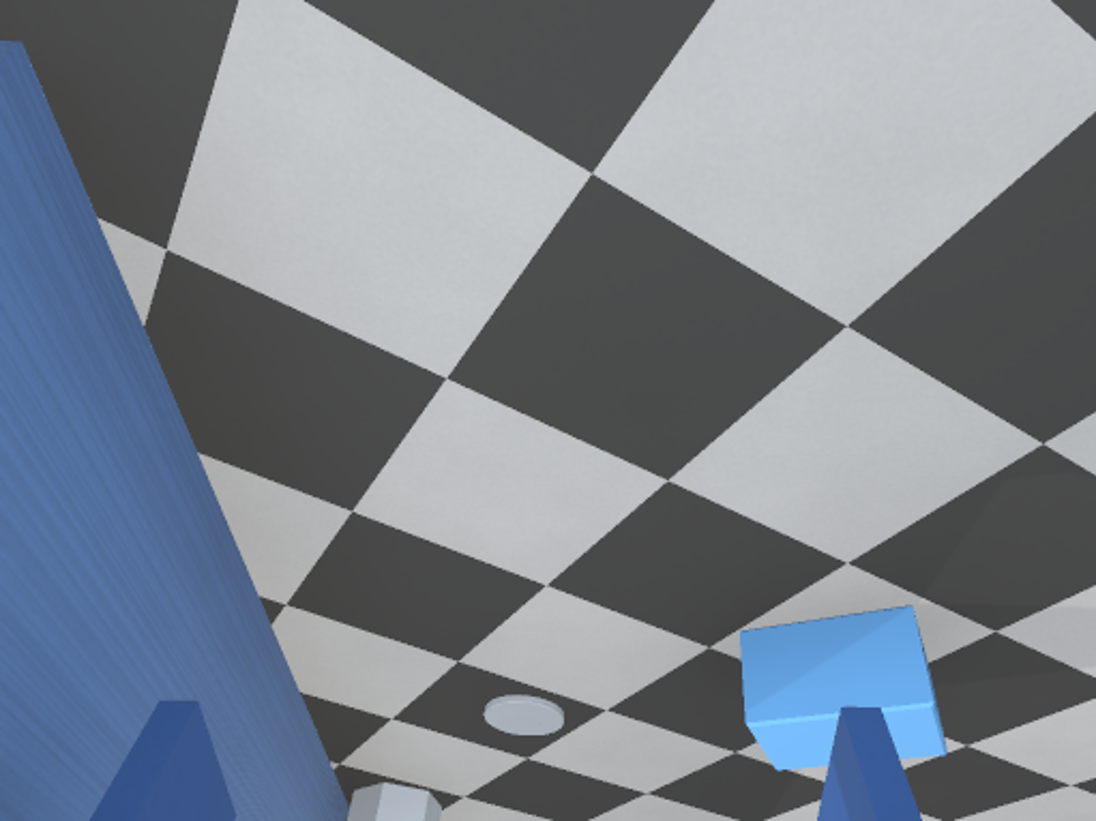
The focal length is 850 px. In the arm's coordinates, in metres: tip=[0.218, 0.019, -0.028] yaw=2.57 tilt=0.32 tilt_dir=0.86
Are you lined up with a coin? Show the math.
Coin: pixel (524, 714)
Going straight down, the gripper lands at: (554, 464)
Gap right in the image: about -0.011 m
Gap up in the image: about -0.099 m
Image right, in the arm's axes = (cos(yaw), sin(yaw)) = (cos(2.57), sin(2.57)) = (-0.841, 0.541)
Image up, in the arm's axes = (-sin(yaw), cos(yaw)) = (-0.541, -0.841)
Move = gap right * image right + gap up * image up = -0.011 * (-0.841, 0.541) + (-0.099) * (-0.541, -0.841) = (0.063, 0.077) m
Target = tip + move = (0.218, 0.019) + (0.063, 0.077) = (0.281, 0.096) m
Distance to move = sqrt(0.063^2 + 0.077^2) = 0.099 m
Lined up (within 0.02 m)? 0.099 >= 0.02, so no
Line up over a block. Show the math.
Block: pixel (833, 676)
Going straight down, the gripper lands at: (554, 464)
Gap right in the image: about 0.055 m
Gap up in the image: about -0.045 m
Image right, in the arm's axes = (cos(yaw), sin(yaw)) = (cos(2.57), sin(2.57)) = (-0.841, 0.541)
Image up, in the arm's axes = (-sin(yaw), cos(yaw)) = (-0.541, -0.841)
Move = gap right * image right + gap up * image up = 0.055 * (-0.841, 0.541) + (-0.045) * (-0.541, -0.841) = (-0.022, 0.068) m
Target = tip + move = (0.218, 0.019) + (-0.022, 0.068) = (0.196, 0.087) m
Distance to move = sqrt((-0.022)^2 + 0.068^2) = 0.071 m
Lined up already (within 0.02 m)? 0.071 >= 0.02, so no
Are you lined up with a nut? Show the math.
Nut: pixel (393, 815)
Going straight down, the gripper lands at: (554, 464)
Gap right in the image: about -0.055 m
Gap up in the image: about -0.162 m
Image right, in the arm's axes = (cos(yaw), sin(yaw)) = (cos(2.57), sin(2.57)) = (-0.841, 0.541)
Image up, in the arm's axes = (-sin(yaw), cos(yaw)) = (-0.541, -0.841)
Move = gap right * image right + gap up * image up = -0.055 * (-0.841, 0.541) + (-0.162) * (-0.541, -0.841) = (0.134, 0.106) m
Target = tip + move = (0.218, 0.019) + (0.134, 0.106) = (0.352, 0.125) m
Distance to move = sqrt(0.134^2 + 0.106^2) = 0.171 m
Lined up (within 0.02 m)? 0.171 >= 0.02, so no
